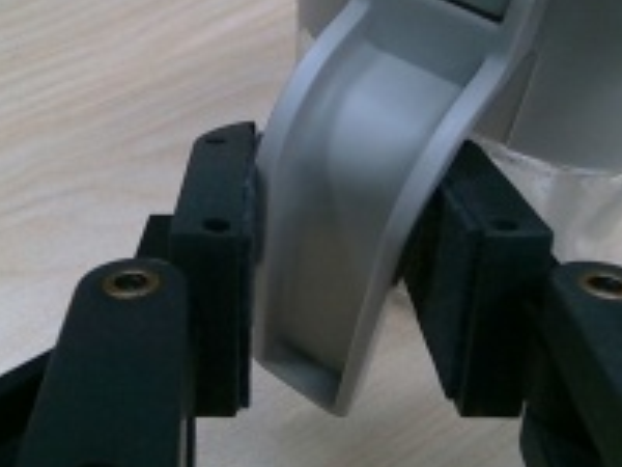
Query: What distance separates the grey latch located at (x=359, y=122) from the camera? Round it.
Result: Its depth is about 0.09 m.
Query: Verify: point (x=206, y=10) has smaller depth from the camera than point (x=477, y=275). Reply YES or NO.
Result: NO.
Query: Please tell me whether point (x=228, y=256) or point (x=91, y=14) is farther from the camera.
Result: Looks like point (x=91, y=14).
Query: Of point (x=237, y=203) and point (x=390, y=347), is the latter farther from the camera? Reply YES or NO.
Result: YES.
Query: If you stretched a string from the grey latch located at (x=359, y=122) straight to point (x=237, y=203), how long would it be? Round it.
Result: Looks like 0.02 m.
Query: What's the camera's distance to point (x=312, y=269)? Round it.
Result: Maybe 0.10 m.
